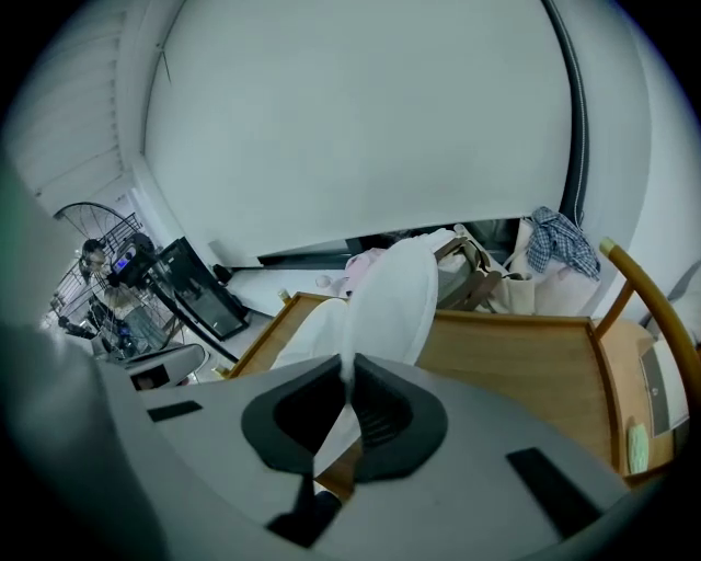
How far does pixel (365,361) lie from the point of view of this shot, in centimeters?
about 9.4 cm

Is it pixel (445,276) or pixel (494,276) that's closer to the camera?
pixel (494,276)

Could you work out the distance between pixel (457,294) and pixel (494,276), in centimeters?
about 11.2 cm

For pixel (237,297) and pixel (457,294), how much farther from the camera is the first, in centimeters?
about 108.8 cm

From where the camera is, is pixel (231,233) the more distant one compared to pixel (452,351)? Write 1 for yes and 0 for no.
1

